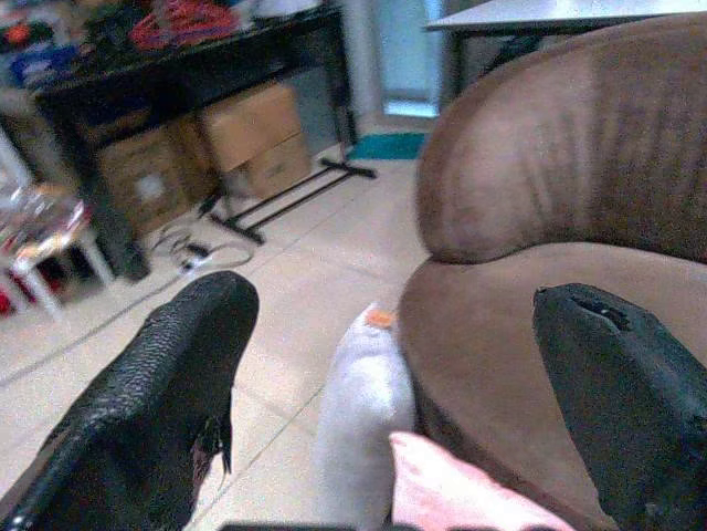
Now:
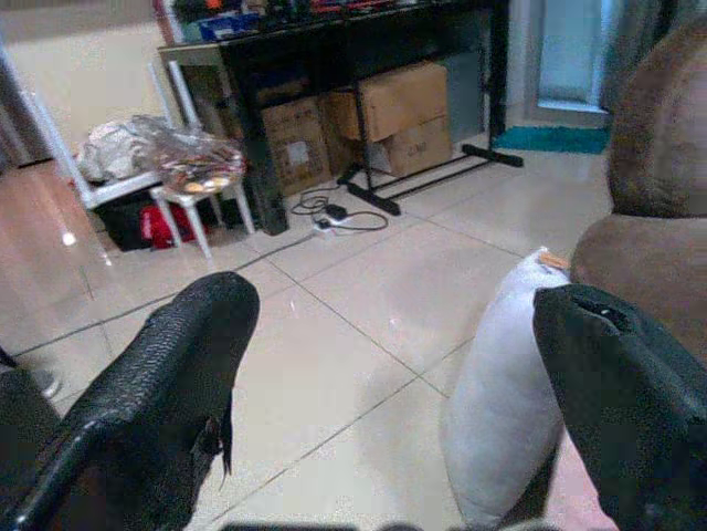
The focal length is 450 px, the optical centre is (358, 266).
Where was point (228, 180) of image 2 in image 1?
[68, 238]
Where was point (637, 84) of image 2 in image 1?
[428, 154]
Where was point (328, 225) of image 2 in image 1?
[191, 266]
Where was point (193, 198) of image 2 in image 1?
[30, 261]
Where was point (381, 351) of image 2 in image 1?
[254, 399]
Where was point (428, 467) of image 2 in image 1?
[304, 513]
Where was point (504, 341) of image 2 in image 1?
[340, 407]
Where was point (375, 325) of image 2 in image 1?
[246, 372]
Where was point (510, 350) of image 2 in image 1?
[346, 416]
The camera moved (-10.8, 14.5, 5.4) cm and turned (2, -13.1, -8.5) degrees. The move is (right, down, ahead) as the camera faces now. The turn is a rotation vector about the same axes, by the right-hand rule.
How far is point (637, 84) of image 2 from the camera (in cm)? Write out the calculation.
Same point in image 1: (428, 154)
Lens distortion: small
Corrected for the turn = (428, 154) rotated by (-2, 13.1, 8.5) degrees = (554, 184)
Shift in y = 184 - 84 = 100 px
Pixels from centre = 184 - 266 = -82 px
Depth = (focal length * move down - pixels from centre * move ahead) / shift = (450 * 14.5 - (-82) * 5.4) / 100 = (6525 - (-442.8)) / 100 = 6967.8 / 100 = 69.7 cm
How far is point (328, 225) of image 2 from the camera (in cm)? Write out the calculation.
Same point in image 1: (191, 266)
Lens distortion: small
Corrected for the turn = (191, 266) rotated by (-2, 13.1, 8.5) degrees = (301, 265)
Shift in y = 265 - 225 = 40 px
Pixels from centre = 265 - 266 = -1 px
Depth = (focal length * move down - pixels from centre * move ahead) / shift = (450 * 14.5 - (-1) * 5.4) / 40 = (6525 - (-5.4)) / 40 = 6530.4 / 40 = 163.3 cm
